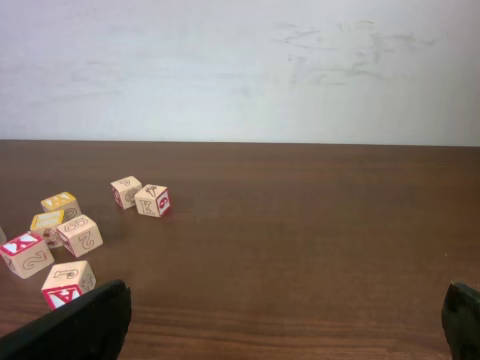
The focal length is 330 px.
Operator: Suppose the photo fades out column by column, beginning on the right. Is the cream cube at (71, 280) gone before the middle of the picture?
Robot: no
Operator: Which side of the gripper, right or left, faces toward the cream cube at (71, 280) in the camera image?
Robot: left
Operator: Advising a photographer using on-camera flash on two matching objects: which risks being overexposed, the cream cube at (71, 280) or the pale cream block at (126, 186)?
Robot: the cream cube
